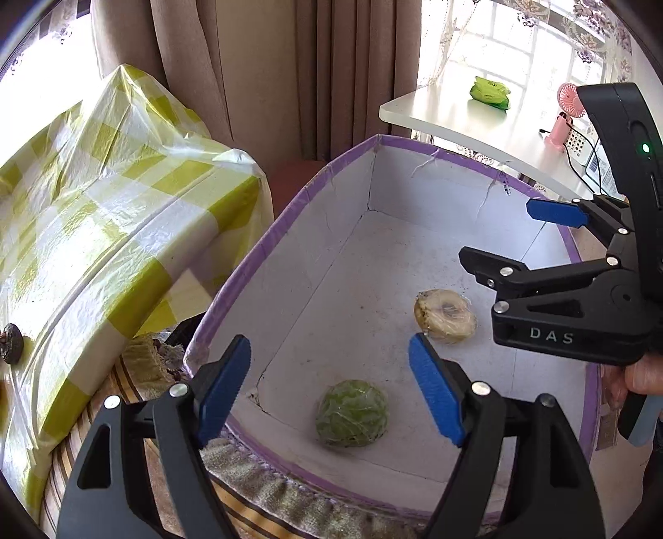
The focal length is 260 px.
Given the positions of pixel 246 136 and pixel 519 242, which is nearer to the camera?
pixel 519 242

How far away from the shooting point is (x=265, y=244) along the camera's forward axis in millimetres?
158

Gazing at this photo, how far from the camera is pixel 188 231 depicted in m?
0.170

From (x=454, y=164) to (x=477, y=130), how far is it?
129 millimetres

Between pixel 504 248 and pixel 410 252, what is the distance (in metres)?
0.140

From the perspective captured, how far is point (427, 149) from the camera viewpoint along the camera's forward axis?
262 mm

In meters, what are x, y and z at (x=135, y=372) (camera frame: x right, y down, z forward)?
(-0.153, 0.078, 0.145)

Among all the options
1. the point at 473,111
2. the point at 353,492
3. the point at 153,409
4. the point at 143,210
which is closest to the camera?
the point at 153,409

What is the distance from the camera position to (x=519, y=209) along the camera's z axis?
247 mm

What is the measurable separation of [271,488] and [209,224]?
0.183 metres

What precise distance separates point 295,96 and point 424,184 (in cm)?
63.2

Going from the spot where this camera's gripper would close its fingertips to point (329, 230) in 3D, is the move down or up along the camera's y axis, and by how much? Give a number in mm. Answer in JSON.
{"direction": "up", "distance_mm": 78}

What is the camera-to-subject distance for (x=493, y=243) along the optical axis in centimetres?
29.7

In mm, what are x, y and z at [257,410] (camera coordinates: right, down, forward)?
(-61, 114, 184)

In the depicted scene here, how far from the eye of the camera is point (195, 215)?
0.179m

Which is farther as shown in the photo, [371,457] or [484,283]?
[371,457]

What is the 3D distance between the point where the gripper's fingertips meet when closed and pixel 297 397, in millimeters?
105

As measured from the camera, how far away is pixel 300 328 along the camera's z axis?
24.3cm

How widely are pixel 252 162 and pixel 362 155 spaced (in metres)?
0.116

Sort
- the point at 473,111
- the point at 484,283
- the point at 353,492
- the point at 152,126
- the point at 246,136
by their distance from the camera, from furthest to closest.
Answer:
the point at 246,136, the point at 473,111, the point at 152,126, the point at 484,283, the point at 353,492

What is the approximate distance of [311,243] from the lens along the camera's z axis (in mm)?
230

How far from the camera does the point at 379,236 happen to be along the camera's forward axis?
1.055ft

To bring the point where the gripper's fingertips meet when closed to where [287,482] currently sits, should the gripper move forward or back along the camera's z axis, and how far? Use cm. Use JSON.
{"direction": "back", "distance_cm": 2.9}

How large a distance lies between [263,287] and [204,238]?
6.4 centimetres

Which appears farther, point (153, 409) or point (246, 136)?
point (246, 136)

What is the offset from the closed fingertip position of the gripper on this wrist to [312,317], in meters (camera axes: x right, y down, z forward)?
(-0.018, 0.010, 0.120)

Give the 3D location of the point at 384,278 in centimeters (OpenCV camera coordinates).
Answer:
(6.0, 0.6, 28.2)
